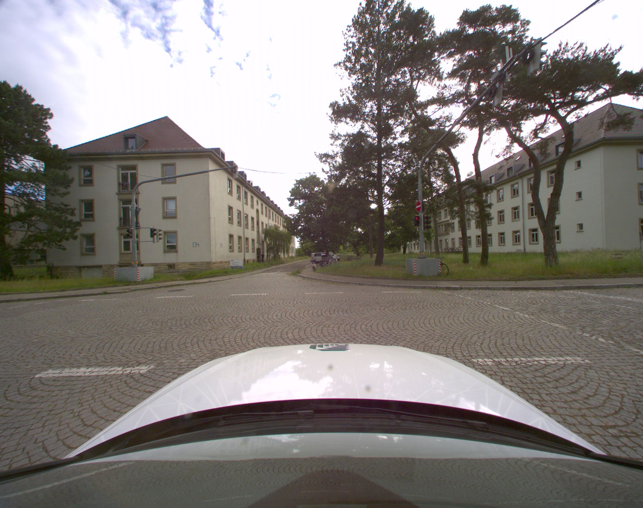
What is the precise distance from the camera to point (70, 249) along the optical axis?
24.5 m

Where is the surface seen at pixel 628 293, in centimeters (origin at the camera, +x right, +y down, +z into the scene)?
(990, 130, 787)

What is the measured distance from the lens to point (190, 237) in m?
24.4

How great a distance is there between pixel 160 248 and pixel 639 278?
33.4 meters

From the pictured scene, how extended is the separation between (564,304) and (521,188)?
3733 centimetres

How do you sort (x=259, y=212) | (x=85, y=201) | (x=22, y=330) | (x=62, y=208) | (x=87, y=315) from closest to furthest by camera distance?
(x=22, y=330) → (x=87, y=315) → (x=62, y=208) → (x=85, y=201) → (x=259, y=212)

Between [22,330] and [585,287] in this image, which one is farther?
[585,287]

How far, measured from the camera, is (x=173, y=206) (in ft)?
81.6

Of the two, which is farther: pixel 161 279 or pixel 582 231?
pixel 582 231

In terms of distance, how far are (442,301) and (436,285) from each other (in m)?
3.85

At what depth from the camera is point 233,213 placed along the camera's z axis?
100 feet

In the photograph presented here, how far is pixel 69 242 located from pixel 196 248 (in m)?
13.0

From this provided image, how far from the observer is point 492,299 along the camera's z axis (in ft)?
23.6

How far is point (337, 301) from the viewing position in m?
7.49

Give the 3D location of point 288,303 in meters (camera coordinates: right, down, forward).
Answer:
(-1.13, 1.53, 7.28)

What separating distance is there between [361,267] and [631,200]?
2928cm

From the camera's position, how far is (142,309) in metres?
7.17

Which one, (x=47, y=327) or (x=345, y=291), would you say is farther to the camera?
(x=345, y=291)

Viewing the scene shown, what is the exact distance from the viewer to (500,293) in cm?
851

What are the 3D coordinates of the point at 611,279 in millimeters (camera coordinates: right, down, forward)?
(12133, 1139, 10227)

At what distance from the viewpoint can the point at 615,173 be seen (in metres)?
24.3

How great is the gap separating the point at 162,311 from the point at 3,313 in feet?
17.4

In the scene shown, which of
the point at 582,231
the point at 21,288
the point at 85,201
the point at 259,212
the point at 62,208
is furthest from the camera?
the point at 259,212
